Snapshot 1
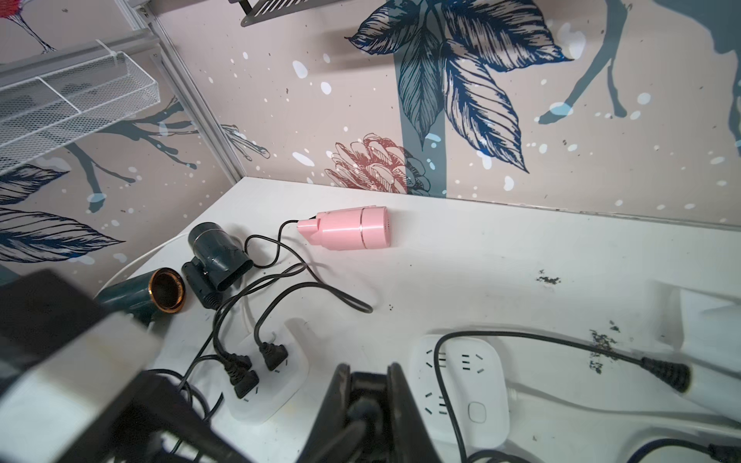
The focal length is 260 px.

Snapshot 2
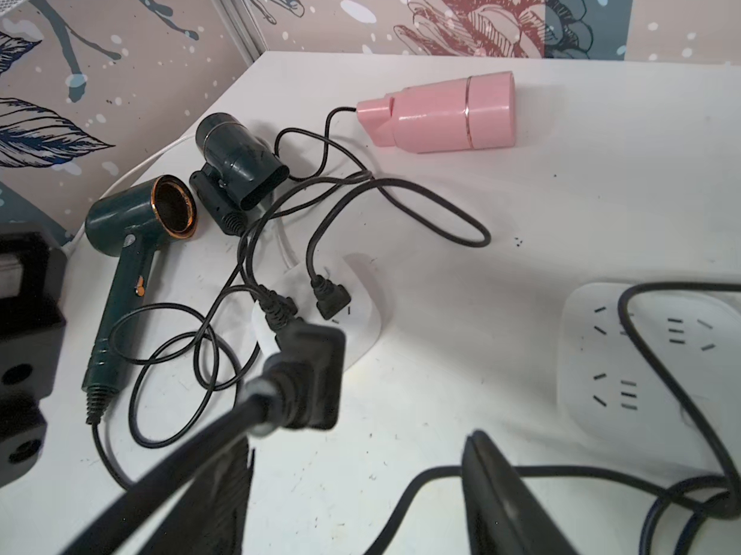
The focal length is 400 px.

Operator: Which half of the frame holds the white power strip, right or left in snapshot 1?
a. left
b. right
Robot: a
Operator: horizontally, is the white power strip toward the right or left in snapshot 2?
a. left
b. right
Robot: b
